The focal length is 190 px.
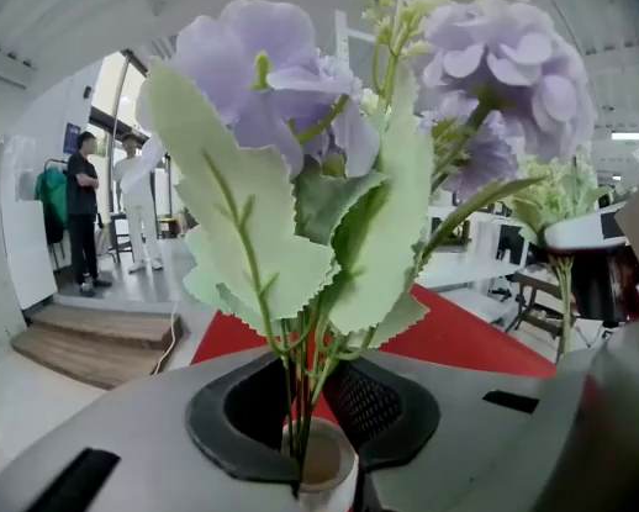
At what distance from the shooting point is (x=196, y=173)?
5.8 centimetres

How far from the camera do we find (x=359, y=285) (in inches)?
3.07

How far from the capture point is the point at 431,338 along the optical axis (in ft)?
1.006

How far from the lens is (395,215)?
0.071 m

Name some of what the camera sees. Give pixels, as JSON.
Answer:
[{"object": "vase", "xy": [323, 481]}]

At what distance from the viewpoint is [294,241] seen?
0.069 meters

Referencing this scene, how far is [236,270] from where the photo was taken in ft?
0.239

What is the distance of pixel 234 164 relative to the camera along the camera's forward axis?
0.059 metres

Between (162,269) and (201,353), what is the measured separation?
8.276 ft

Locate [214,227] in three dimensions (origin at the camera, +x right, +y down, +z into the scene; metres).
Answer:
(-0.042, -0.011, 0.067)

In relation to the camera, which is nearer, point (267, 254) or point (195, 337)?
point (267, 254)

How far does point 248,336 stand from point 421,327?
1.098ft

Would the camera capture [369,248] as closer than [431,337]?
Yes

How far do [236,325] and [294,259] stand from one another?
338 mm

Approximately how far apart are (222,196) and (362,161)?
2.28 inches

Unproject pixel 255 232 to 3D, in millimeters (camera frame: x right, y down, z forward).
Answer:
(-24, -9, 68)

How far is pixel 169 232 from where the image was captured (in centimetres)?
391.4
